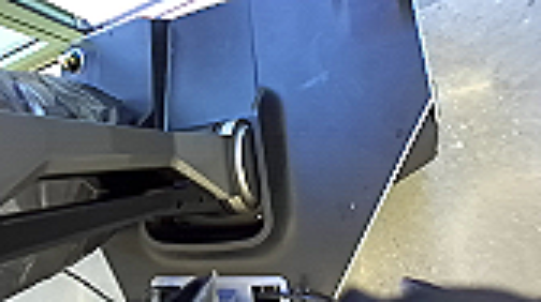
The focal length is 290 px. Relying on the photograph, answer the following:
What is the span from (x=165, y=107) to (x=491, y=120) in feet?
2.10

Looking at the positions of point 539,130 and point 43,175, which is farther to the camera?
point 539,130

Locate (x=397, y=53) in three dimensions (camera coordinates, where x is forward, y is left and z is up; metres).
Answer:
(0.373, -0.164, 0.126)

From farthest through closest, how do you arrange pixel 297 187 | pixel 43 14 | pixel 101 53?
pixel 43 14, pixel 101 53, pixel 297 187

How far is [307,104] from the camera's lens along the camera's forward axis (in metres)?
0.40

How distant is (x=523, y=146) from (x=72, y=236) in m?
0.74

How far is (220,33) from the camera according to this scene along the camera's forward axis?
48.3cm

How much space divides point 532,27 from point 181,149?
724 mm

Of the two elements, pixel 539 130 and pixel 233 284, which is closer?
pixel 233 284

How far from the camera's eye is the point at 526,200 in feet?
1.87

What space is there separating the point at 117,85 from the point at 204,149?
1.085 ft

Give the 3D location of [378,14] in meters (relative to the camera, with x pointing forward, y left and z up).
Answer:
(0.385, -0.144, 0.181)

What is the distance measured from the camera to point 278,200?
0.39 metres

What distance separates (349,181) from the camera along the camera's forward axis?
370 mm

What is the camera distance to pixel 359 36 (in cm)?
38.9

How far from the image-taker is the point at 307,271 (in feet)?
1.22

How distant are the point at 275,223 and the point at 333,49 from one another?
9.77 inches

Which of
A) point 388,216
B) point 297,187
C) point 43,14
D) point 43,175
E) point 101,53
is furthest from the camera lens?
point 43,14

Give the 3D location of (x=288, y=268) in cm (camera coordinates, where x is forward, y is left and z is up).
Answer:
(37.8, -2.4, -15.3)

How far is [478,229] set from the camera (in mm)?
592

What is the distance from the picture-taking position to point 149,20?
521 millimetres

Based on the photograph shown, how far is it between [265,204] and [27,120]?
0.869 ft

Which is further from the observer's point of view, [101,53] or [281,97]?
[101,53]
